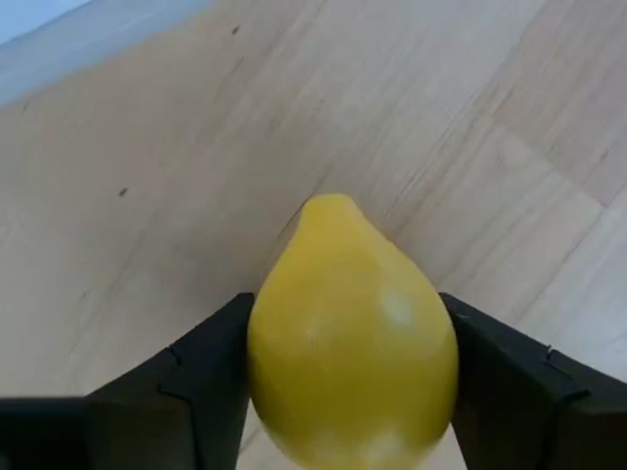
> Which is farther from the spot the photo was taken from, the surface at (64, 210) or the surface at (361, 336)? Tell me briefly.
The surface at (64, 210) is farther.
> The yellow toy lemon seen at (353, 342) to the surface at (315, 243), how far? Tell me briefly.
Around 2.2 centimetres.
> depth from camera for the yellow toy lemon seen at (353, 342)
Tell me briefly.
Somewhere near 7.4 centimetres.
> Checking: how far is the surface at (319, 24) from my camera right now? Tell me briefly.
Estimated at 9.5 centimetres.
